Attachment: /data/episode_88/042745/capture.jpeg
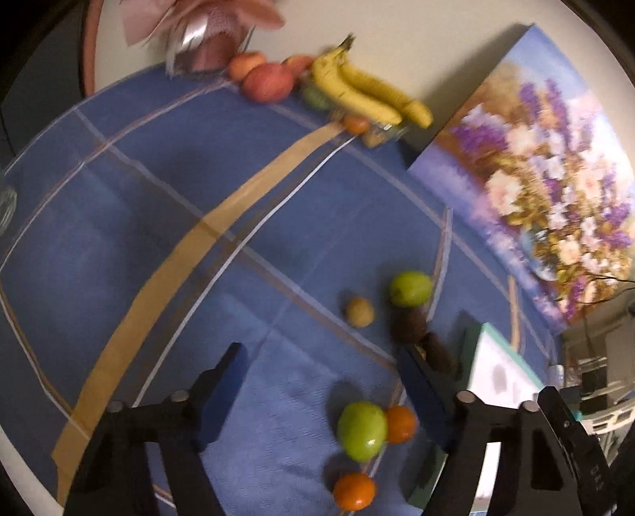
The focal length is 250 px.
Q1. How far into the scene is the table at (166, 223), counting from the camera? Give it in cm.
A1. Approximately 18.7 centimetres

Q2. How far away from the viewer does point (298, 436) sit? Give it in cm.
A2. Approximately 15.0 centimetres

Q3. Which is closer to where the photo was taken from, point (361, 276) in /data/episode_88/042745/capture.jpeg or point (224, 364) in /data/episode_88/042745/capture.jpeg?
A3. Point (224, 364) in /data/episode_88/042745/capture.jpeg

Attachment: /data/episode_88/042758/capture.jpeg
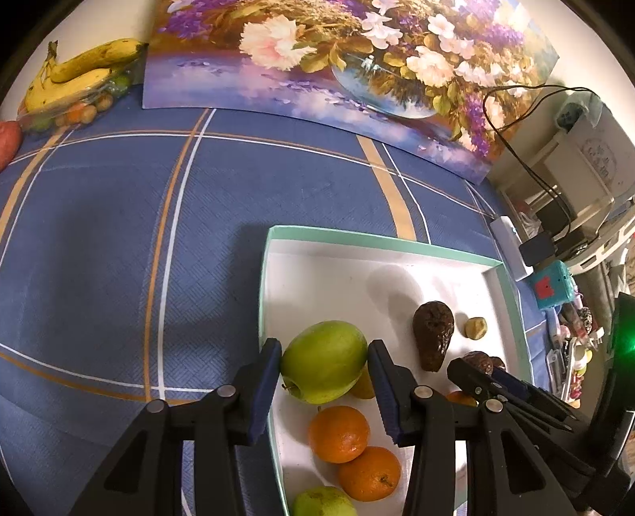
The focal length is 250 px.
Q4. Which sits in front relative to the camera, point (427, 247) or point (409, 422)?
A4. Point (409, 422)

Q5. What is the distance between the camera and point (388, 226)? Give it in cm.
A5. Approximately 22.6 centimetres

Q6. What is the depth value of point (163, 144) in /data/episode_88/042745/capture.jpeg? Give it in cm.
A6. Approximately 22.2 centimetres

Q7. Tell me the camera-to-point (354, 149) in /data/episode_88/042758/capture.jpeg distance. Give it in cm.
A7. Approximately 28.2 centimetres

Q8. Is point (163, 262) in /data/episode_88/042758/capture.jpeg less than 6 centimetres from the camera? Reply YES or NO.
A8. NO

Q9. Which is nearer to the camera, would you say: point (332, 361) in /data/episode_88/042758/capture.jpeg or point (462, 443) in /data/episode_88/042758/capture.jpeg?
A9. Point (332, 361) in /data/episode_88/042758/capture.jpeg

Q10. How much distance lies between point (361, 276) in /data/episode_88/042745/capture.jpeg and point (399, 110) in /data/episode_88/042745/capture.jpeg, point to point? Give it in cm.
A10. Approximately 27.7 centimetres

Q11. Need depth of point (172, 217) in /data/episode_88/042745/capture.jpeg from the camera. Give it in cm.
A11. Approximately 19.2 centimetres

